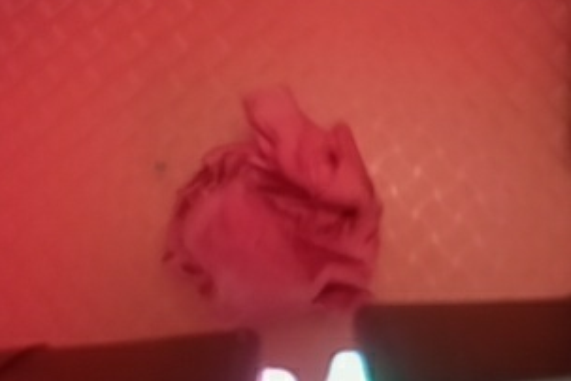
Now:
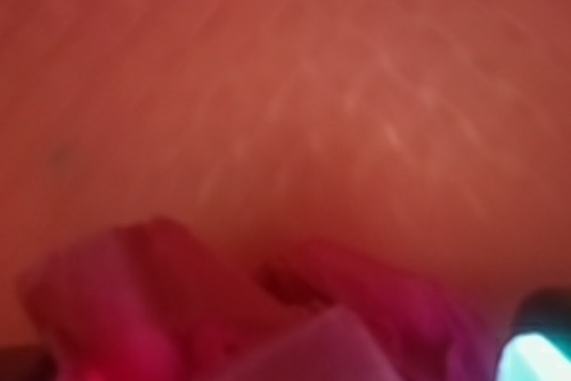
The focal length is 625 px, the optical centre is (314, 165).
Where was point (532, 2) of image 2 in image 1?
[439, 126]
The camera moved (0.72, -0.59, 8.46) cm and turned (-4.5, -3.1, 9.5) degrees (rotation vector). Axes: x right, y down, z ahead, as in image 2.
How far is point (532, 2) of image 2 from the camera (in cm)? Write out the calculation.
Match in image 1: (439, 126)
Lens distortion: small
Corrected for the turn = (439, 126) rotated by (4.5, 3.1, -9.5) degrees = (463, 52)
Parallax in x = 463 - 532 = -69 px
Pixels from centre = 463 - 314 = 149 px
Depth = (focal length · move right - pixels from centre · move ahead) / parallax = (625 · 0.72 - 149 · 8.46) / (-69) = (450 - 1260.54) / (-69) = -810.54 / (-69) = 11.7 cm
